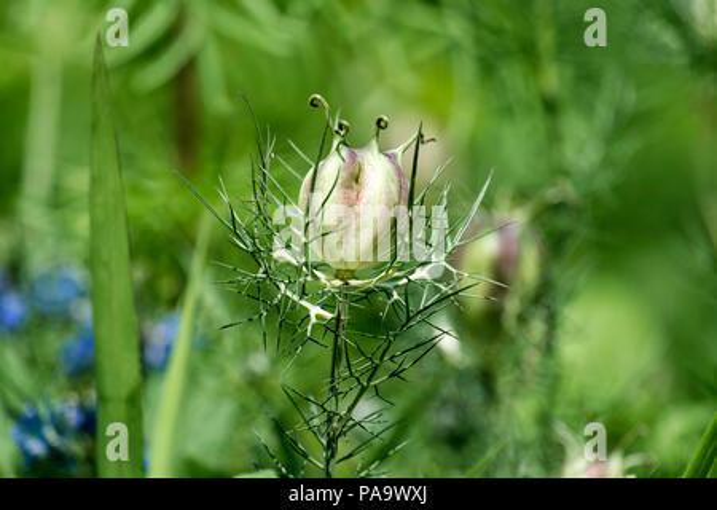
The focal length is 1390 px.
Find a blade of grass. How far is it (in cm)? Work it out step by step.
Pixel: (112, 290)
Edge pixels: (99, 39), (125, 475)
Span in pixels = sqrt((125 - 99)^2 + (475 - 39)^2) = 437 px
Actual span: about 10.2 cm
Depth = focal length * actual span / span in pixels = 1390 * 10.2 / 437 = 32.4 cm
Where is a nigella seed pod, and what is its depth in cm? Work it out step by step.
Pixel: (354, 203)
Edge pixels: (340, 273), (380, 117)
Span in pixels = sqrt((380 - 340)^2 + (273 - 117)^2) = 161 px
Actual span: about 3.4 cm
Depth = focal length * actual span / span in pixels = 1390 * 3.4 / 161 = 29.4 cm
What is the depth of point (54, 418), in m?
0.40
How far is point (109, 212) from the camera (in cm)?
31.9
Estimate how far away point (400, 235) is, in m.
0.30
